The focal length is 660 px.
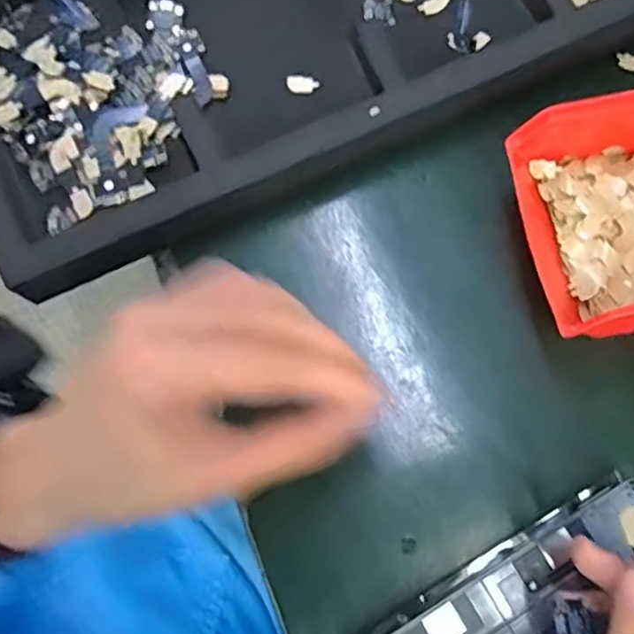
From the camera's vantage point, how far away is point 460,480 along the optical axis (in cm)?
34.9

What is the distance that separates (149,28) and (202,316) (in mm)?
262

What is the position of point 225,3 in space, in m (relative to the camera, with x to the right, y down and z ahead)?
(-0.057, -0.202, 0.439)

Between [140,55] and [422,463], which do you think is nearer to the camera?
[422,463]

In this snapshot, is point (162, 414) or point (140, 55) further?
point (140, 55)

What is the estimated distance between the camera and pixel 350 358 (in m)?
0.25

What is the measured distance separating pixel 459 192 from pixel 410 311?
84 millimetres

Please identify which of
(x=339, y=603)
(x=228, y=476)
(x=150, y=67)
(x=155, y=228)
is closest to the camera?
(x=228, y=476)

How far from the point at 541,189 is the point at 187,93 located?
22.1cm

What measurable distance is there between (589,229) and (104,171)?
28.5cm

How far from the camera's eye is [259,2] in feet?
1.43

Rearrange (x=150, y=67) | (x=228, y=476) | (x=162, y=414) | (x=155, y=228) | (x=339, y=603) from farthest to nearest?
(x=150, y=67), (x=155, y=228), (x=339, y=603), (x=228, y=476), (x=162, y=414)

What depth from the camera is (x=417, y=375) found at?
36.8 cm

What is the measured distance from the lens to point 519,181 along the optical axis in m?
0.37

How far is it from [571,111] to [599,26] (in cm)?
8.2

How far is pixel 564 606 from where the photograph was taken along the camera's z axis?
10.64 inches

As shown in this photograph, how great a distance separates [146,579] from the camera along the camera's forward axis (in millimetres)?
477

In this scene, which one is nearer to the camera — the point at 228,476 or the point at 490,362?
the point at 228,476

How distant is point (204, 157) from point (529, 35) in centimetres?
20.4

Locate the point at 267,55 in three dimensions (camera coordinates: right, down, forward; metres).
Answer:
(-0.029, -0.164, 0.424)

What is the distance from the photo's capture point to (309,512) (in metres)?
0.35

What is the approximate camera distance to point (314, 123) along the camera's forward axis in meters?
0.39

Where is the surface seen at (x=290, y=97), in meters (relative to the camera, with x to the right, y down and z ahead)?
(-0.015, -0.135, 0.416)
